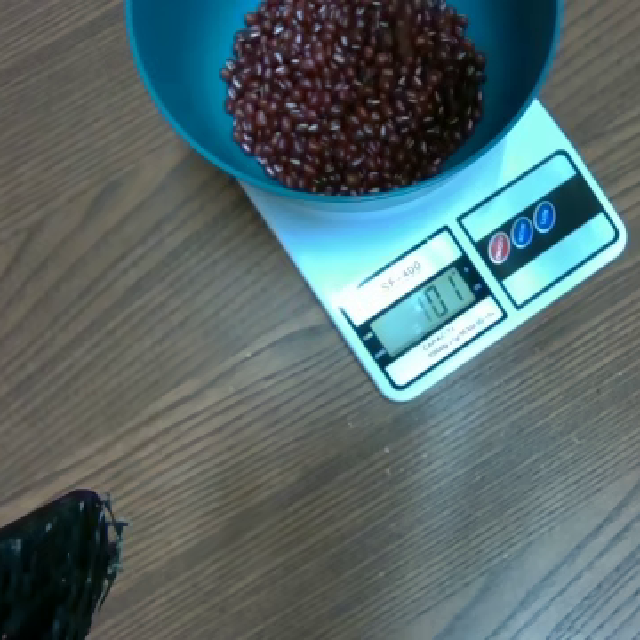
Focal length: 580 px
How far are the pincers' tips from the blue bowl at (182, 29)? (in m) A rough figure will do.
0.24

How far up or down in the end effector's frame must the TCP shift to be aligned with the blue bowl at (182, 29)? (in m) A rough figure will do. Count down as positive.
-0.08

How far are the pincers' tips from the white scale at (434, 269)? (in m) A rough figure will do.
0.20

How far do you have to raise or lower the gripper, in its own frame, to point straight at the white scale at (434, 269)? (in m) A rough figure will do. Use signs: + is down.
0.03

